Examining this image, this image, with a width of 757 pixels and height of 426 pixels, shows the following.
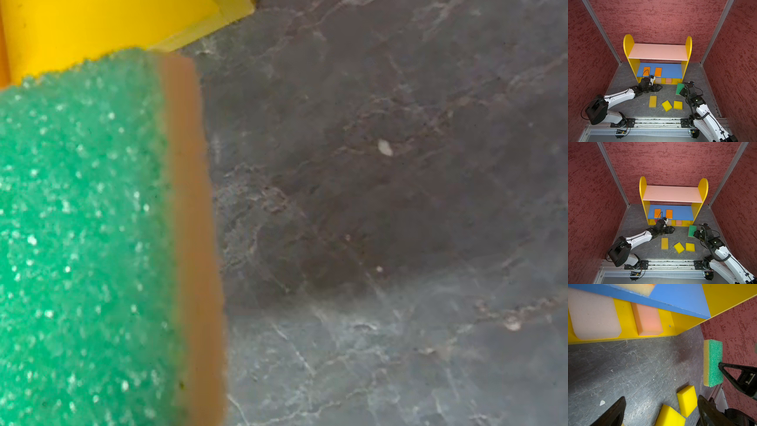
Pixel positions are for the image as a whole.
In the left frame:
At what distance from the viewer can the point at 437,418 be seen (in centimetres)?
21.4

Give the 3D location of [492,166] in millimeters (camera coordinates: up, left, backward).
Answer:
(15, -65, -218)

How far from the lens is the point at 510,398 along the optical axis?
21.0 cm

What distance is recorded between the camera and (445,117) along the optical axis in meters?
0.222

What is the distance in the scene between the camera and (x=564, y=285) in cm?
21.0

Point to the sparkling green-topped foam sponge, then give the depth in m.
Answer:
(27, 269), 0.092 m

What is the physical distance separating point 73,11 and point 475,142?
16.8 centimetres

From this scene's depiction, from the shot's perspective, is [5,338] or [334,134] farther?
[334,134]

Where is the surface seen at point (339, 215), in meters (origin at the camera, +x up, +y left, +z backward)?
(0.000, -0.017, -0.227)

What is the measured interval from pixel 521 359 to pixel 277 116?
4.26 inches

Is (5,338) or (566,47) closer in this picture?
(5,338)

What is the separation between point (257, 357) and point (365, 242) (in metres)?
0.056

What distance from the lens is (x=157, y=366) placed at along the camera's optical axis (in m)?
0.089

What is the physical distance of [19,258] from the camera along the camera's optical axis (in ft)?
0.305

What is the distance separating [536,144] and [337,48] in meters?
0.071

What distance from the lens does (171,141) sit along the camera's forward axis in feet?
0.303

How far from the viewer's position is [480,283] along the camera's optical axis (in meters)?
0.215
